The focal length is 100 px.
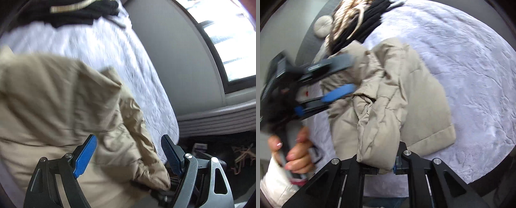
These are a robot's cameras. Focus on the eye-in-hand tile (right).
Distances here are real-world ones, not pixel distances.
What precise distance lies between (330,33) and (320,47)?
1.256m

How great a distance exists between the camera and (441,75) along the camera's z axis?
18.3cm

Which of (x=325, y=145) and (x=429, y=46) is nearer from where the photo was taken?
(x=429, y=46)

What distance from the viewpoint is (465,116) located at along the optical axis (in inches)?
5.85

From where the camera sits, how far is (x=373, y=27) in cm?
37.8

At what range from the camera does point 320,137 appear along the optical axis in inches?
23.94

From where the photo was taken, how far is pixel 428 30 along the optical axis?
21.3 centimetres

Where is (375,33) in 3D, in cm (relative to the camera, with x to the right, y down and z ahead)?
(-5.4, -32.6, 36.6)

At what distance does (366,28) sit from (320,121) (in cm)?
70.7

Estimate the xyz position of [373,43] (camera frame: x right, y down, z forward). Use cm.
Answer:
(-5.6, -24.7, 34.8)

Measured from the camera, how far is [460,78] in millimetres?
166

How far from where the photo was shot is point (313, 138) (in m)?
0.731

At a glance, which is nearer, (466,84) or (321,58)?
(466,84)

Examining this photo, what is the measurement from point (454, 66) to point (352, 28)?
0.526 metres

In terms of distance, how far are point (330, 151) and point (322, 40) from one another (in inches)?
66.51

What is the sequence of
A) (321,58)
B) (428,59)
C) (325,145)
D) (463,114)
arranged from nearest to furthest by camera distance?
(463,114) → (428,59) → (325,145) → (321,58)

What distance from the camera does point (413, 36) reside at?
0.240 meters

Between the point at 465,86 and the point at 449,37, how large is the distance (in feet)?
0.457

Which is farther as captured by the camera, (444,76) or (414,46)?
(414,46)

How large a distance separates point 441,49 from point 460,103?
0.438ft

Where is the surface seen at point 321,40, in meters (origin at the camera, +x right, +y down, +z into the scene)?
(-1.089, -1.091, 1.120)

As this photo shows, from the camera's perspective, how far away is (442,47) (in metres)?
0.186

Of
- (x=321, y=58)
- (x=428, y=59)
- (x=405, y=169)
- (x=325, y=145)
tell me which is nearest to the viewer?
(x=405, y=169)
